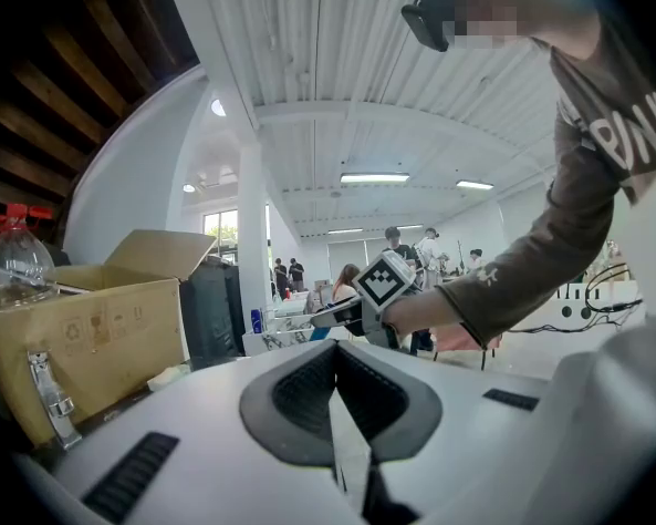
depth at the surface at [245, 219] (metres): 1.50
distance camera to the surface at [332, 187] (metres): 3.29
the surface at [347, 186]-the surface at [200, 222] closer to camera: surface at [347, 186]
lens-to-surface at [401, 301] distance (metres): 0.24
the surface at [474, 361] camera depth (metres): 1.24
the surface at [266, 285] range from camera (metres): 1.50
direct distance the surface at [332, 187]–the surface at [200, 222] (metres): 5.57
